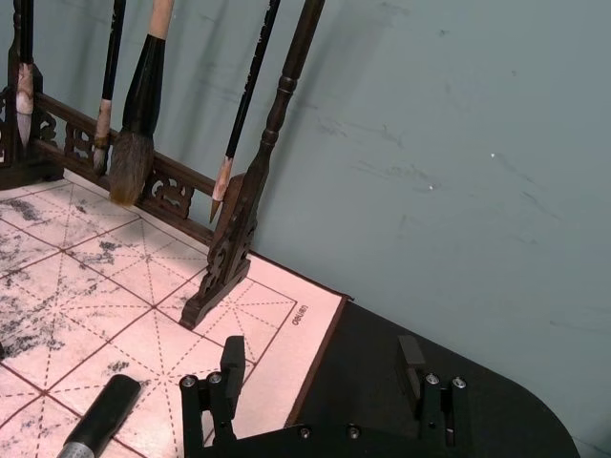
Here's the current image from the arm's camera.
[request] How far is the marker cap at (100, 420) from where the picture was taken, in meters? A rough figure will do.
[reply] Roughly 0.21 meters.
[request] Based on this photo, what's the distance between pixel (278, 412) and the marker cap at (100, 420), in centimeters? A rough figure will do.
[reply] Roughly 12 centimeters.
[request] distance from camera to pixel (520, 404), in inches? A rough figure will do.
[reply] Roughly 14 inches.
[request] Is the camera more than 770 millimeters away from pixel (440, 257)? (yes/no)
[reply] No.
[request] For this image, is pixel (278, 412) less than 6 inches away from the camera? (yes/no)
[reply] No.
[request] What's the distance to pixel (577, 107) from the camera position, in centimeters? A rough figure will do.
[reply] Roughly 32 centimeters.
